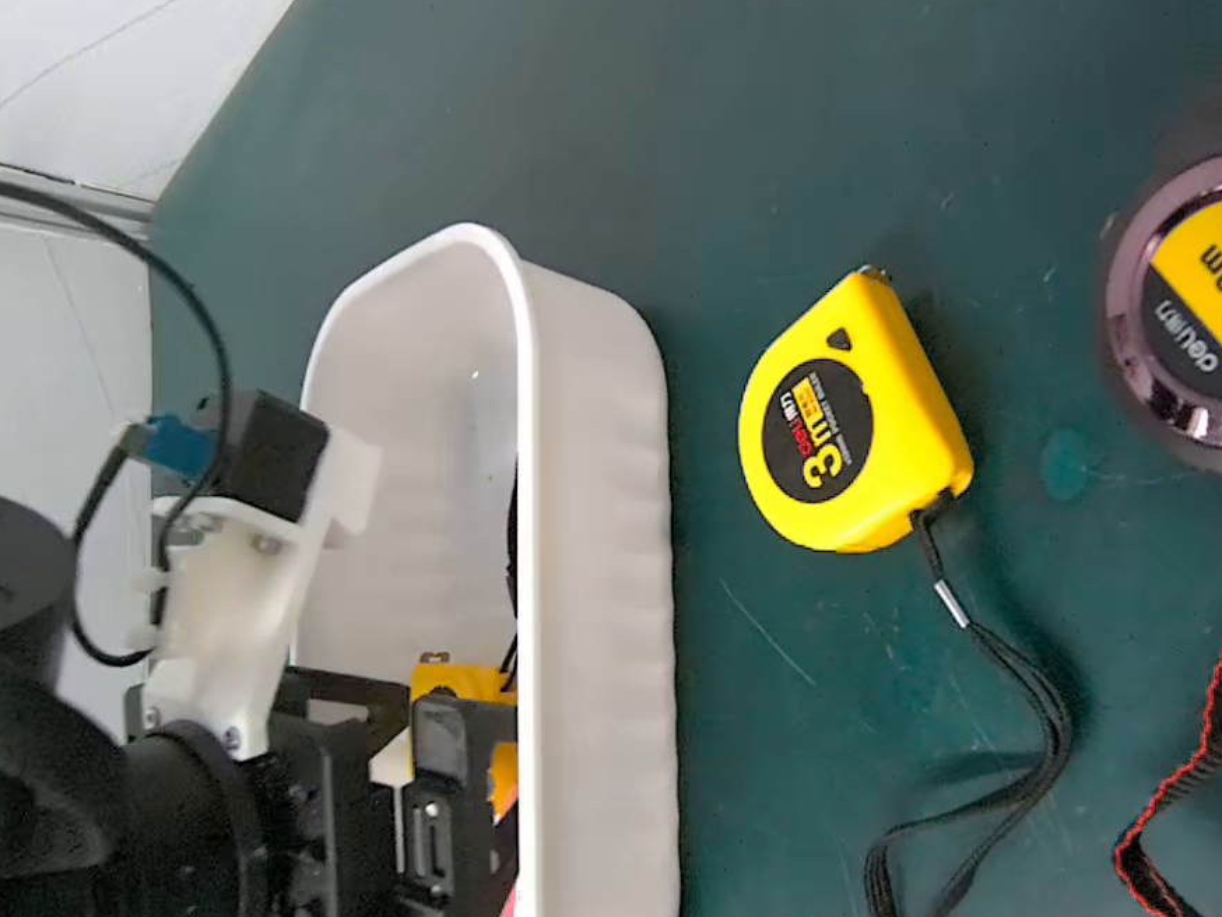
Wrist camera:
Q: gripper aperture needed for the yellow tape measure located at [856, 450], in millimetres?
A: 55
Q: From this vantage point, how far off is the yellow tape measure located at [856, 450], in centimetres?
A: 23.3
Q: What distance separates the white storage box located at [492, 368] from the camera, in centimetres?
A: 40.1
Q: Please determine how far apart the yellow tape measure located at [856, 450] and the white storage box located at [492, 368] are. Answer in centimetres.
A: 21.6
